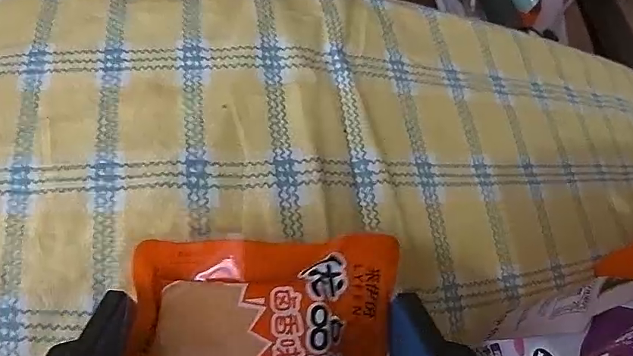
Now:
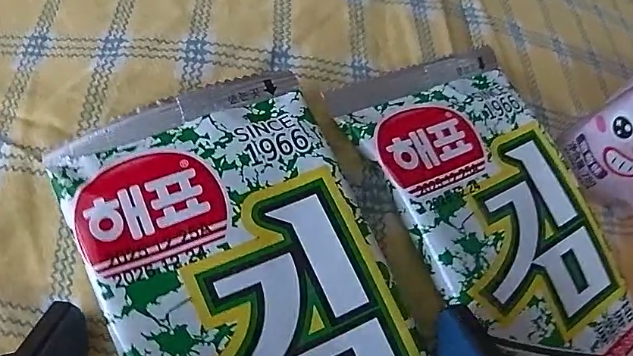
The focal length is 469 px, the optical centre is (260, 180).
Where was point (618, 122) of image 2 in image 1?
[540, 354]
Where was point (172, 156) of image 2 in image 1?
out of view
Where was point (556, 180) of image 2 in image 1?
out of view
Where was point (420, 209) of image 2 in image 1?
out of view
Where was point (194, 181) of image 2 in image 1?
out of view
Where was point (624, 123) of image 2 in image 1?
out of view
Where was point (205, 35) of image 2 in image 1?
[16, 297]
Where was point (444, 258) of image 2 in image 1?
out of view
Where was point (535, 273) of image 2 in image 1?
out of view
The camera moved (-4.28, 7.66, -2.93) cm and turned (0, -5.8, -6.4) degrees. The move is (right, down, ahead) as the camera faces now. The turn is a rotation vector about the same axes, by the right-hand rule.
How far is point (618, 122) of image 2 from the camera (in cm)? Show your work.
Same point in image 1: (540, 354)
Lens distortion: too large to triangulate
Estimated depth ≈ 12.6 cm
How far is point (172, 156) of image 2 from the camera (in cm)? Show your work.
Same point in image 1: out of view, so can't triangulate
Estimated depth ≈ 12.1 cm
